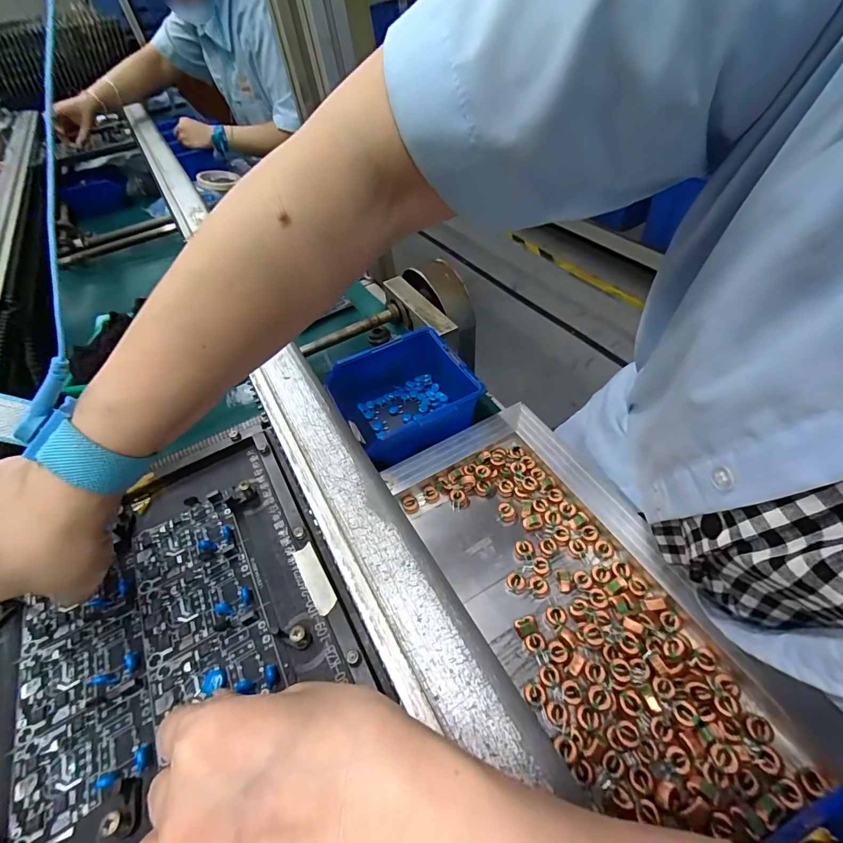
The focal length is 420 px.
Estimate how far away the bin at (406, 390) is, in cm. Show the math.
Endpoints: (347, 422), (464, 362)
Physical size ≈ 13.4 cm
Size in the image = sqrt((464 - 347)^2 + (422 - 362)^2) = 131 px
Depth = focal length * physical size / size in the image = 420 * 13.4 / 131 = 43.0 cm
